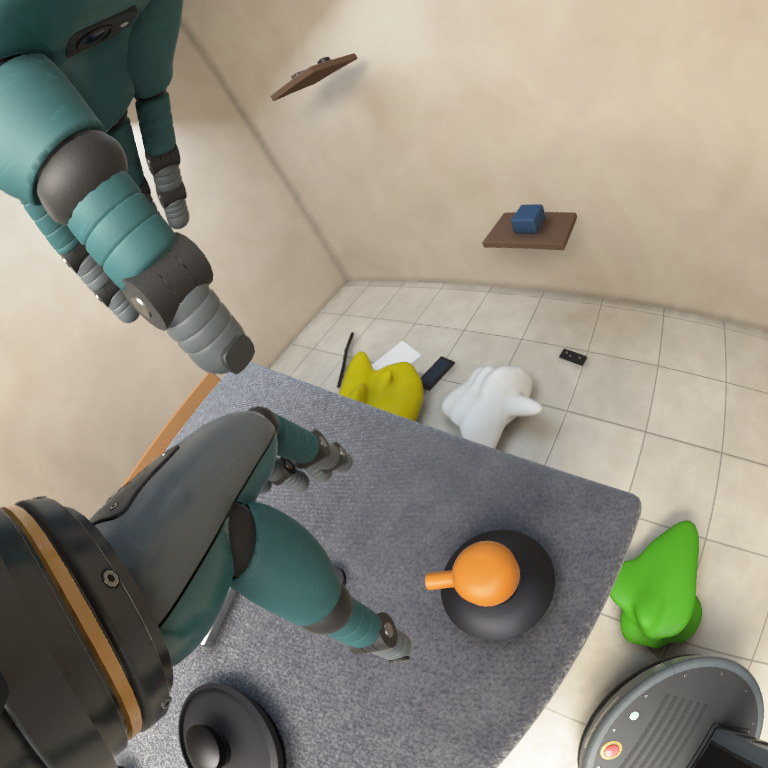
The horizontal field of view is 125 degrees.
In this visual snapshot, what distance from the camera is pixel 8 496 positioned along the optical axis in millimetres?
1036

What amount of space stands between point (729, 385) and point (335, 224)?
2235mm

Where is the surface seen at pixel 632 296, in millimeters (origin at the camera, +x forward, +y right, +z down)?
(1261, 1099, -387)

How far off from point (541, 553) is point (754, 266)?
143.2 cm

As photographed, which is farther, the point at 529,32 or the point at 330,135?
the point at 330,135

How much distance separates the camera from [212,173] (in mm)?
1597

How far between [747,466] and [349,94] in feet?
6.967

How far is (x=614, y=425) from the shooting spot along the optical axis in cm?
102.0

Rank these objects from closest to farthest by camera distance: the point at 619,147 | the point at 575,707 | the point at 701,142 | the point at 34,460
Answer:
1. the point at 575,707
2. the point at 701,142
3. the point at 619,147
4. the point at 34,460

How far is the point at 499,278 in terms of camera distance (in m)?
1.696

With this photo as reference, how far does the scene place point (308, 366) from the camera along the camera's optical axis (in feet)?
6.632

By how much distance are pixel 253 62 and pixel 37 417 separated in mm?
2152

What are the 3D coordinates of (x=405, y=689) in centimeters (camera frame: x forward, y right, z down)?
(27.4, 2.3, 32.2)

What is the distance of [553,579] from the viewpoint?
11.05 inches

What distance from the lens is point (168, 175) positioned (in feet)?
0.394

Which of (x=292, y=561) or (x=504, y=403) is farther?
(x=504, y=403)

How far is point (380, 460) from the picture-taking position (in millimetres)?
492

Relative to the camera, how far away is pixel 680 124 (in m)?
0.609

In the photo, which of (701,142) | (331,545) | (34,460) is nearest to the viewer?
(331,545)

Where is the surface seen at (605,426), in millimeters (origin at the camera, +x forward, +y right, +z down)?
(1035, 755, 145)

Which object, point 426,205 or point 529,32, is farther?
point 426,205

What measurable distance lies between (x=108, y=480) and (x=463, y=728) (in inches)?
82.27

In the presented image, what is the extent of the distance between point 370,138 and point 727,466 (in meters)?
1.952
